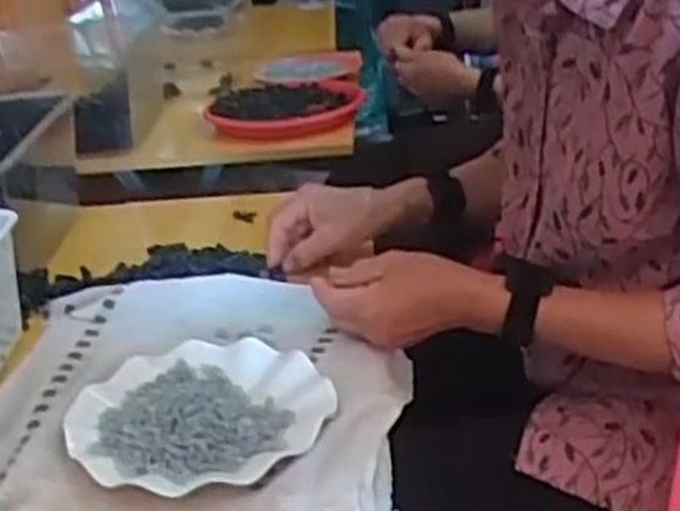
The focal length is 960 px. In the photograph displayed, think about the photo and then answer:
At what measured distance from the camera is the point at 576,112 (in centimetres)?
71.8

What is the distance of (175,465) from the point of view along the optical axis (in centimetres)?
63.1

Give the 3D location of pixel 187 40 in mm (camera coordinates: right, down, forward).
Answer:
(-307, -432, 1936)

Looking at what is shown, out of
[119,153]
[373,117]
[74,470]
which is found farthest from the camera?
[373,117]

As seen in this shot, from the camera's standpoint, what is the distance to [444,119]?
1.78m

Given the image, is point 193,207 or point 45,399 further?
point 193,207

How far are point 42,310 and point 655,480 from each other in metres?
0.56

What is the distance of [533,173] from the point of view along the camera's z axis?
0.83 m

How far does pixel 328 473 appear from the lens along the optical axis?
0.63 m

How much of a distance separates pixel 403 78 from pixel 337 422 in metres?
0.91

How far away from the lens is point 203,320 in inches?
33.63

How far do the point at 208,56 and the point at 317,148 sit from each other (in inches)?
27.22

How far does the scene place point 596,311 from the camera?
2.373 feet

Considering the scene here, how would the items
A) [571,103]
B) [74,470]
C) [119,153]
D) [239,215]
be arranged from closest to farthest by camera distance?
[74,470]
[571,103]
[239,215]
[119,153]

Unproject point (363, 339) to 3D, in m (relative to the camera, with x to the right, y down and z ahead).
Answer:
(0.019, 0.067, 0.776)

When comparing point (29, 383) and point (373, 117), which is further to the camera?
point (373, 117)

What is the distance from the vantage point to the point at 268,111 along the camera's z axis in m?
1.37

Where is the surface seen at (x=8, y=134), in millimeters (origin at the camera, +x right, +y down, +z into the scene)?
(-399, -145, 1153)

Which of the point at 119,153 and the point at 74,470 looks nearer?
the point at 74,470

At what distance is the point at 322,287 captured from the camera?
80.8cm

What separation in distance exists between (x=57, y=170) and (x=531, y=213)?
2.450 feet

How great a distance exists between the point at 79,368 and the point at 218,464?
203 mm

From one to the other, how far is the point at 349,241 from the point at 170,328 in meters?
0.20
